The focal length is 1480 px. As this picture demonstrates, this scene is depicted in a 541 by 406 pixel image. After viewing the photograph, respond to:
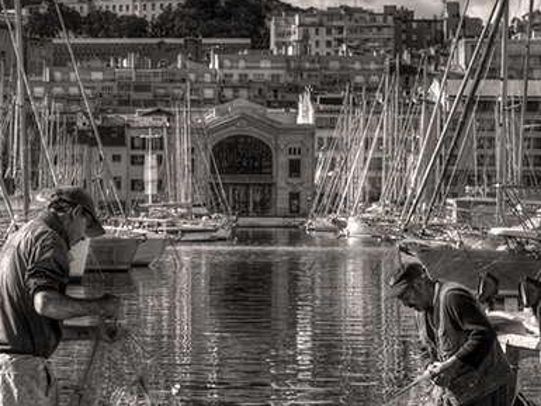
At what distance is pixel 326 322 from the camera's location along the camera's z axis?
33.2 m

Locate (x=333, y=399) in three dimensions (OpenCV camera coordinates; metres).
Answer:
(0.84, 2.63, 19.90)

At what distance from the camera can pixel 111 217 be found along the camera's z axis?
255 feet

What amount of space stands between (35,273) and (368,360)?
18.1m

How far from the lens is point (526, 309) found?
34.3ft

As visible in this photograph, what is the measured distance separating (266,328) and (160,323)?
93.2 inches

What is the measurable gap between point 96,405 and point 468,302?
8.55ft

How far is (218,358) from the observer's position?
2528 centimetres

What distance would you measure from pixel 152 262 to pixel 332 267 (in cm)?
716

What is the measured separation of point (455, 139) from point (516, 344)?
10529 millimetres

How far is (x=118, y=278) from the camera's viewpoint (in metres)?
48.9

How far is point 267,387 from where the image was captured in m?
21.4

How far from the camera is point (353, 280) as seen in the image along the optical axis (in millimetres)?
49873

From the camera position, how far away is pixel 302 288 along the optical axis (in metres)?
45.7

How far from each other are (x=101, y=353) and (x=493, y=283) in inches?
111

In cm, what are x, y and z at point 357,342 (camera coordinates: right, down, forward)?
(166, 266, 2858)

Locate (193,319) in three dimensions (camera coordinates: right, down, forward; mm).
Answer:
(-1746, 2647, 33605)

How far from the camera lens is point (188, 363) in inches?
959
